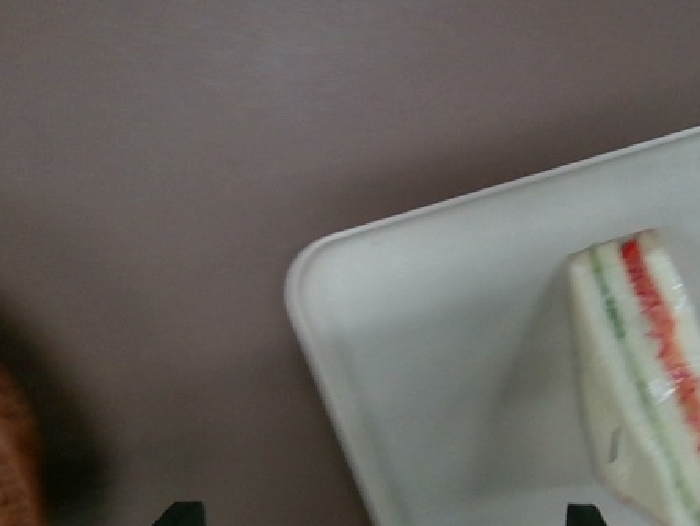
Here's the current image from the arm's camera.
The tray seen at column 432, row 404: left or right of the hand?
Right.
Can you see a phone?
No.
